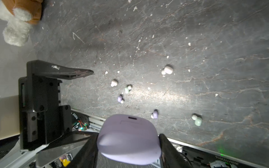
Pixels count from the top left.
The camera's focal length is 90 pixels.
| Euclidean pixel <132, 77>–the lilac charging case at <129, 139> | 229 millimeters |
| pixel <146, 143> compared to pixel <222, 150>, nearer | pixel <146, 143> |
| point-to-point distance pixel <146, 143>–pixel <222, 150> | 307 millimeters |
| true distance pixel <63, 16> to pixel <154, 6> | 337 millimeters |
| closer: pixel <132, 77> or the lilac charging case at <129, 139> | the lilac charging case at <129, 139> |
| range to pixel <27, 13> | 317 millimeters |
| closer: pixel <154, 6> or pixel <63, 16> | pixel <154, 6> |
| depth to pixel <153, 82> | 275 millimeters |
